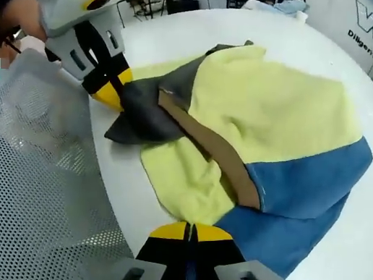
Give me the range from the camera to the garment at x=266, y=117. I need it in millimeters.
155 mm
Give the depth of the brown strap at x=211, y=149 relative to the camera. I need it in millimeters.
140 mm
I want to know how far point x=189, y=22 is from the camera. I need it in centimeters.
34.4 cm
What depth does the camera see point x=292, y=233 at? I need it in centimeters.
9.4 cm
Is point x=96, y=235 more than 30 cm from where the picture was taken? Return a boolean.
False
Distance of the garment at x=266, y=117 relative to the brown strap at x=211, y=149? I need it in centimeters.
7.6 cm
